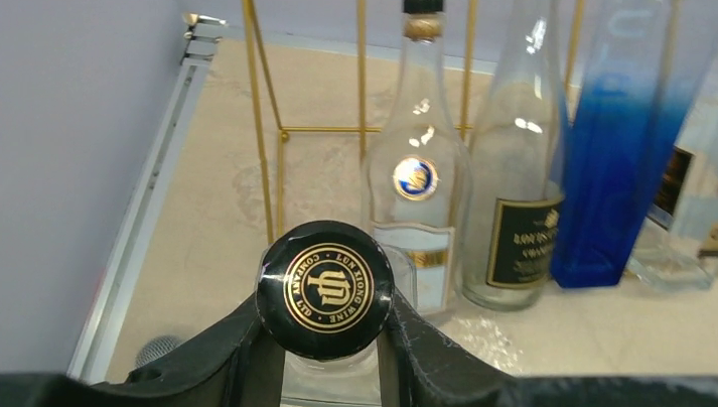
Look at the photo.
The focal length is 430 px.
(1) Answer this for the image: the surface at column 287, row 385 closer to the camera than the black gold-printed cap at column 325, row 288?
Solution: No
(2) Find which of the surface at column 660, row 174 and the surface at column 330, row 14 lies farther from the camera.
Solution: The surface at column 330, row 14
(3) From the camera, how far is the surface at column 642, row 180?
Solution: About 355 millimeters
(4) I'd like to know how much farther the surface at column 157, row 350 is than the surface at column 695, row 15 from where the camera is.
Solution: About 64 millimeters
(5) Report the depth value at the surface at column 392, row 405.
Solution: About 97 millimeters
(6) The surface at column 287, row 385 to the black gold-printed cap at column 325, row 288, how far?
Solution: About 341 millimeters
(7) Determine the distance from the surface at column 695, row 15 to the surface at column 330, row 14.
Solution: About 387 millimeters
